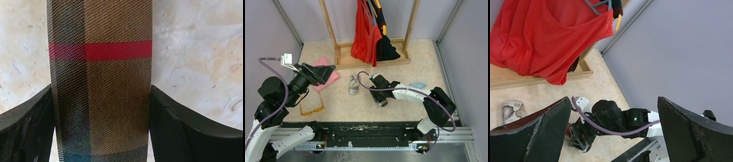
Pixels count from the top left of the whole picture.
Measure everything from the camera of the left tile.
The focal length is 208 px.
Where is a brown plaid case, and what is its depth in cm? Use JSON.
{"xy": [99, 10], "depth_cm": 11.4}
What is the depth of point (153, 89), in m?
0.132
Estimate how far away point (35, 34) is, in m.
0.167
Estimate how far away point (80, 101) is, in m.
0.123
